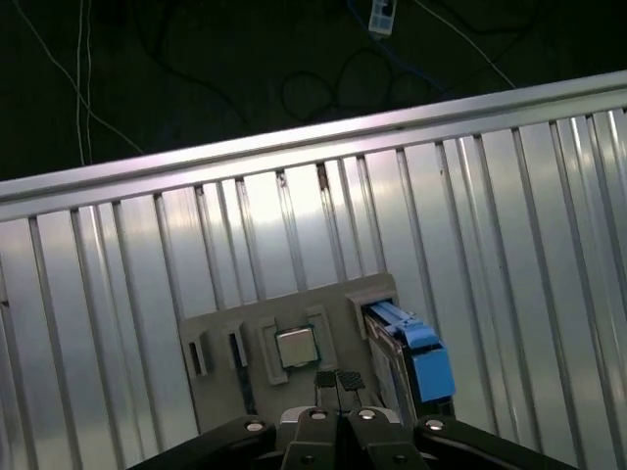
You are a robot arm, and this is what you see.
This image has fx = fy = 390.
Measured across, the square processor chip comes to three centimetres.
